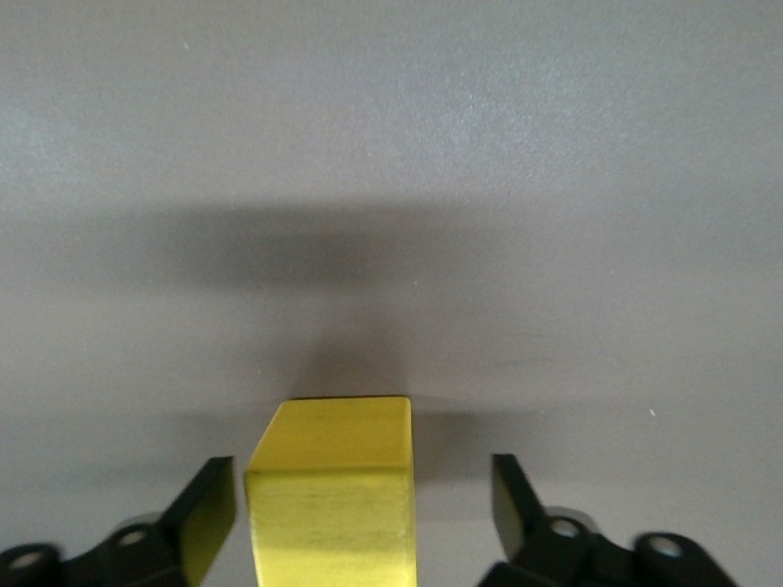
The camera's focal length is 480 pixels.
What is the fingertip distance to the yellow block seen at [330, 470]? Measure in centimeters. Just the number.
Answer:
3.0
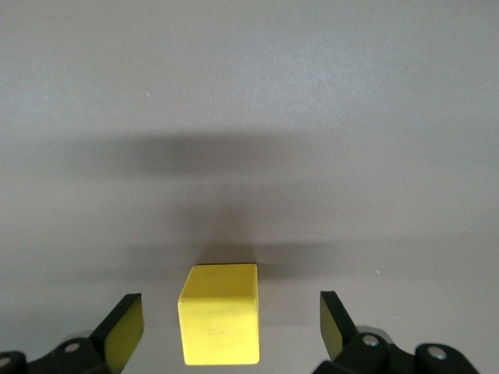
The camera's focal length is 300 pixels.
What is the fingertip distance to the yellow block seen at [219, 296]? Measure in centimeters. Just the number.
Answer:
2.8
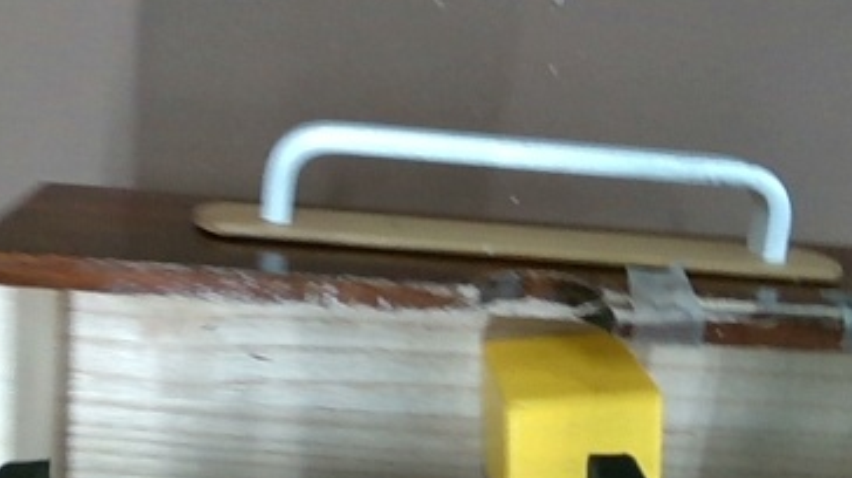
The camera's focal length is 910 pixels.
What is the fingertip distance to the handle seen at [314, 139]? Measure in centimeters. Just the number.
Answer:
12.5
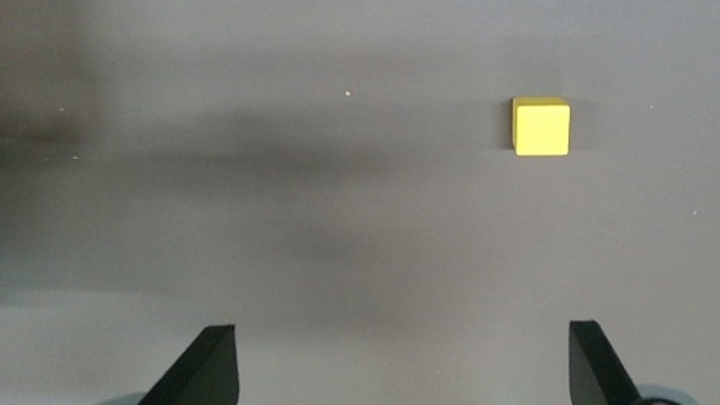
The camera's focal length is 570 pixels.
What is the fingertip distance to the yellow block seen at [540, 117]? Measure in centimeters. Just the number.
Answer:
39.0
